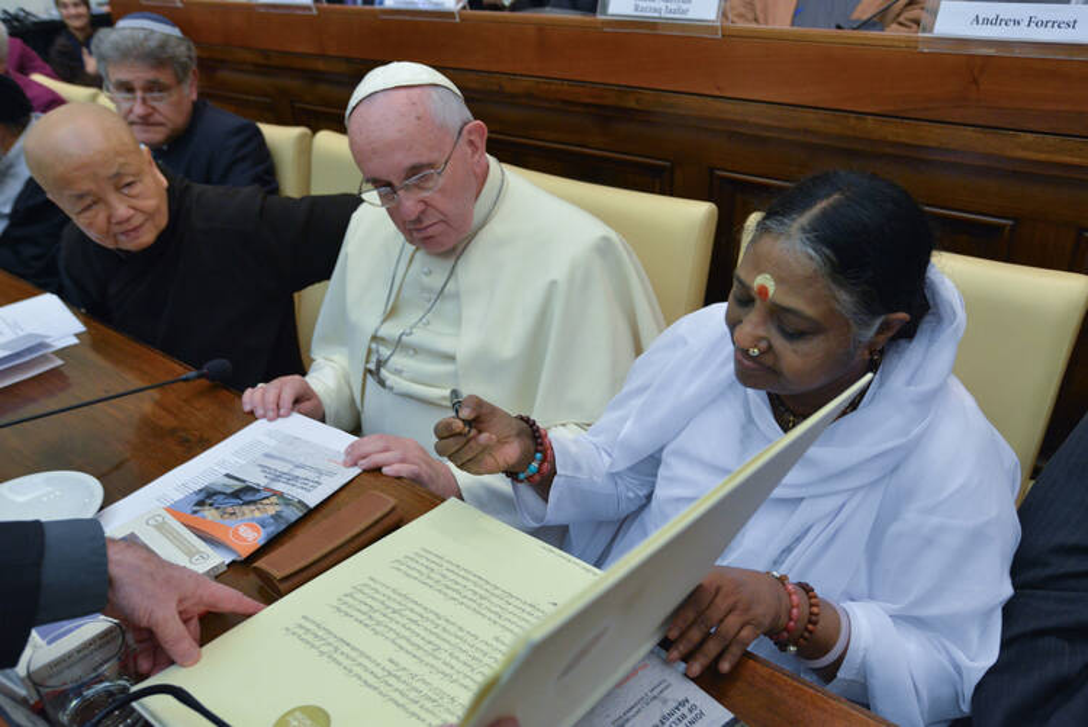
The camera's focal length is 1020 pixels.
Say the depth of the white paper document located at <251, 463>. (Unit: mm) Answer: 1071 mm
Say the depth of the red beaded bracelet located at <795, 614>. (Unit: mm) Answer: 907 mm
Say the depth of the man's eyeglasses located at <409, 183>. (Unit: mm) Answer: 1257 mm
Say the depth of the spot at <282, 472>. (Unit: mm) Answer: 1051 mm
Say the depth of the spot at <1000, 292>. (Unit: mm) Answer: 1117 mm
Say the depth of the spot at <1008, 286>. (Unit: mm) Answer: 1112 mm
